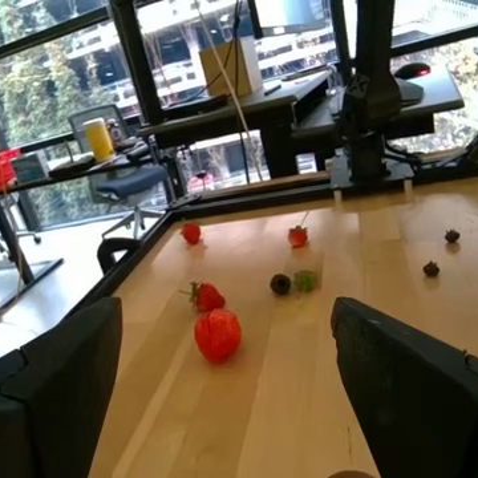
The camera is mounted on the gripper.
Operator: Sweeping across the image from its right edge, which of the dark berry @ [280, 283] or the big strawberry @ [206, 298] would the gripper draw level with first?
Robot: the dark berry
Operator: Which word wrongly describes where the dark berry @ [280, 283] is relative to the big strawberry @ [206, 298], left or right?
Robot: left
